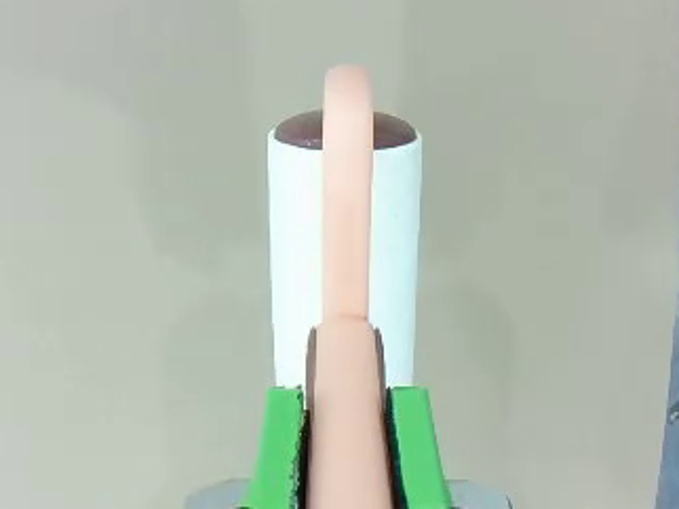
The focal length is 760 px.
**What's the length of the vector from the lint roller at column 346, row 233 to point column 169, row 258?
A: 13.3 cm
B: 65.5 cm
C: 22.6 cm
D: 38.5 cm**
C

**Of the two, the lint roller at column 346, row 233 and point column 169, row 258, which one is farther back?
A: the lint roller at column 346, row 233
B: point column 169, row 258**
B

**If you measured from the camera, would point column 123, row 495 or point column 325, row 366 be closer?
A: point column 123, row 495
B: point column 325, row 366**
B

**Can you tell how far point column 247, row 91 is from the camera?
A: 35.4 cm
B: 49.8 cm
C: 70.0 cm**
A

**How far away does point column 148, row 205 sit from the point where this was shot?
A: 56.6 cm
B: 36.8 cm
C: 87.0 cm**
B

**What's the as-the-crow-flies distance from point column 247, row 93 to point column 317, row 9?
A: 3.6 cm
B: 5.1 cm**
B

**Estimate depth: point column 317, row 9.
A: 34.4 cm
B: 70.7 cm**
A

